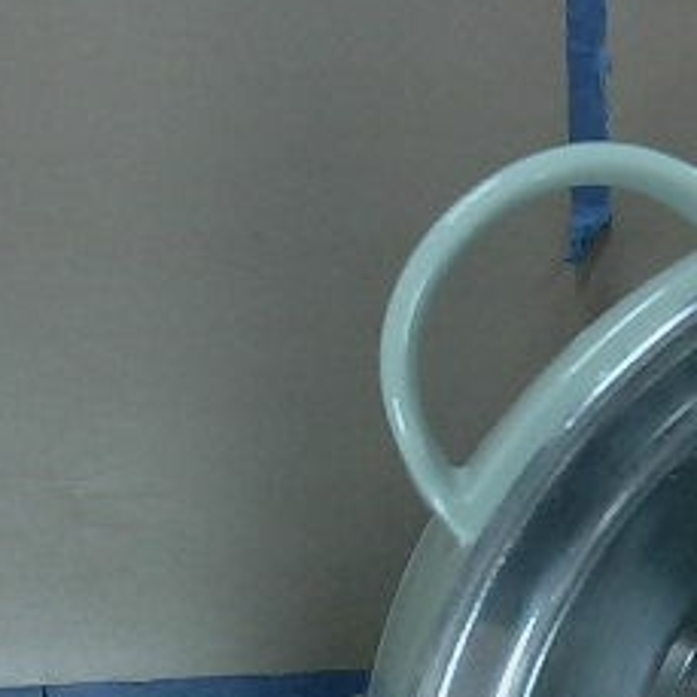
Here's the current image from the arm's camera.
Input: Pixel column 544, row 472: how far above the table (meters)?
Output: 0.123 metres
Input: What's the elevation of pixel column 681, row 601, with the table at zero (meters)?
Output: 0.042 metres
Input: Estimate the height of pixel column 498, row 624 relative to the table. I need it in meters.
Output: 0.121 metres
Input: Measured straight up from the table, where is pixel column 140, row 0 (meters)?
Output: 0.000 metres
